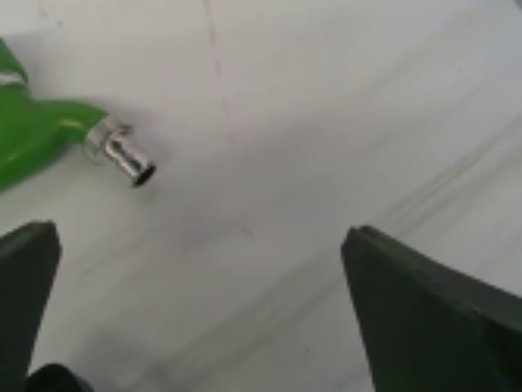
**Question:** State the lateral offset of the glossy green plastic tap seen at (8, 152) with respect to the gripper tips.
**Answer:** Left by 78 millimetres

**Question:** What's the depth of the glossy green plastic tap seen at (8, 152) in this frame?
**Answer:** 207 millimetres

